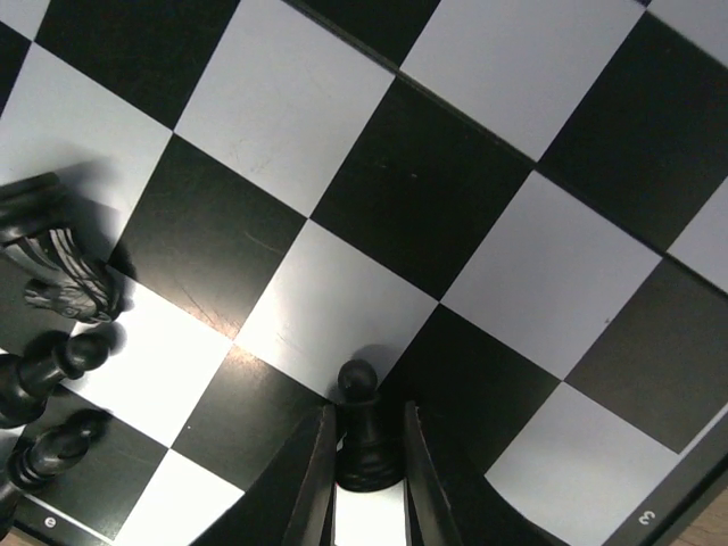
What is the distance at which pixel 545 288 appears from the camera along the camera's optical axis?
0.090 meters

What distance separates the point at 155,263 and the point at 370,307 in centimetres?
4.6

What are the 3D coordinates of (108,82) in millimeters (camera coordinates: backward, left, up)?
(-86, 50, 37)

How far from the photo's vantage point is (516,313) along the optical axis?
0.091m

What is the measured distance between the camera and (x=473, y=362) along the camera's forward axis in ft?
0.308

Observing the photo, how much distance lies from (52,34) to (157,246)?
45 millimetres

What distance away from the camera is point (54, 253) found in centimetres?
8.3

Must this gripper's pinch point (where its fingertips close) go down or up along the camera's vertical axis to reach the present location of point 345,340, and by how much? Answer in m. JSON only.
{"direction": "up", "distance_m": 0.020}

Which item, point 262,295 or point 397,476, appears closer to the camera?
point 397,476

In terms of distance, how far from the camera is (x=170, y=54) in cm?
8.4

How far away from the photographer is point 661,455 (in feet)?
0.316

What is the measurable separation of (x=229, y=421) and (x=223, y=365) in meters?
0.014

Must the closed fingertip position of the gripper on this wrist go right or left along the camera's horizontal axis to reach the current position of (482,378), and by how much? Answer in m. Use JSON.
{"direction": "right", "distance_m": 0.024}

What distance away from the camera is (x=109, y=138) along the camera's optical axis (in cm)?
8.8

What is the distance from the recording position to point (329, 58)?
0.272 feet

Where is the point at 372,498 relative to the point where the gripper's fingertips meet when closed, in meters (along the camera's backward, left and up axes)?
(-0.006, -0.001, -0.017)

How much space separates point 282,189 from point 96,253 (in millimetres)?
43

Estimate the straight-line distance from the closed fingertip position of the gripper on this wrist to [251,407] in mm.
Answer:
27

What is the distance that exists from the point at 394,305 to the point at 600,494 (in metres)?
0.064

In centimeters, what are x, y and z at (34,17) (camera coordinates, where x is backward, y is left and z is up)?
(-8.5, 6.3, 4.9)

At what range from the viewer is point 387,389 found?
96mm

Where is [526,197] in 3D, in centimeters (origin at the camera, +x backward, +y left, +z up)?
(-8.6, -3.2, 1.5)

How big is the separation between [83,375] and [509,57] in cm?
11.2

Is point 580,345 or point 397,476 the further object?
point 580,345

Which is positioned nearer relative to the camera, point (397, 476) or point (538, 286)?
point (397, 476)
